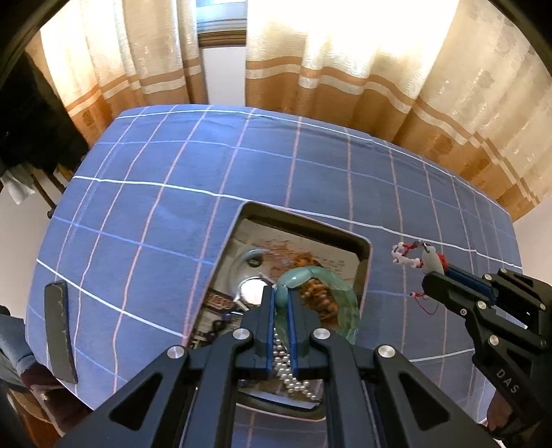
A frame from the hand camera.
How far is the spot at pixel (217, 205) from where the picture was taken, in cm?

About 27 cm.

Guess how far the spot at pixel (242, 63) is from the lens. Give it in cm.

Estimated at 55 cm.

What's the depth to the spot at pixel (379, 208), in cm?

29 cm.

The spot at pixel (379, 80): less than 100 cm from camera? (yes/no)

yes

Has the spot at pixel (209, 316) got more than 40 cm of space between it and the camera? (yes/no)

no

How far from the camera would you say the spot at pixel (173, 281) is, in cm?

Its depth is about 22 cm.

